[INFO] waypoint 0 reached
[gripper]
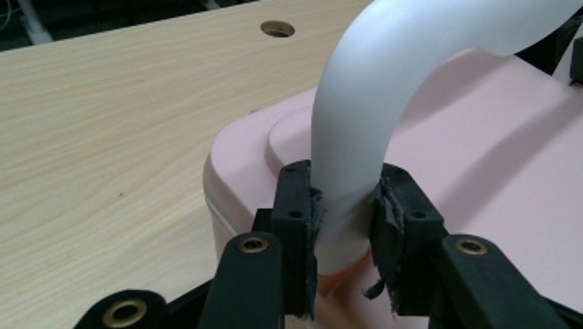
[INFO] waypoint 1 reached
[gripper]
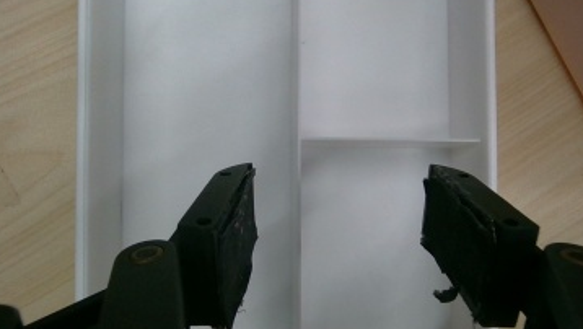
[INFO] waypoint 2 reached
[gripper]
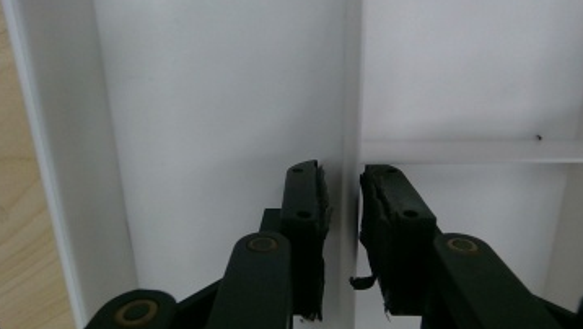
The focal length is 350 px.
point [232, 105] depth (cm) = 11.0
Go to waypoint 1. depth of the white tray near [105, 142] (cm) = 15.4
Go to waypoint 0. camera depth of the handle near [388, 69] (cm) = 7.5
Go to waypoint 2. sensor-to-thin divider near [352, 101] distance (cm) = 10.6
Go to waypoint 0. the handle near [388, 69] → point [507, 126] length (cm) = 13.6
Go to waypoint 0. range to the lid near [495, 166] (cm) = 15.7
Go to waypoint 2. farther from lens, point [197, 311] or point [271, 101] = point [271, 101]
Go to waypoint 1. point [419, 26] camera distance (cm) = 16.6
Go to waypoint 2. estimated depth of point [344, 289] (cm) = 12.2
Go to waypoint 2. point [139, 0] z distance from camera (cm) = 10.4
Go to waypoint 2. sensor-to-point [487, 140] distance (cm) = 11.0
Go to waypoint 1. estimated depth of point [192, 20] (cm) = 15.9
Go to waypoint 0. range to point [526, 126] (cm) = 17.8
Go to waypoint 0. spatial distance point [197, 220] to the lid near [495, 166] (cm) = 21.8
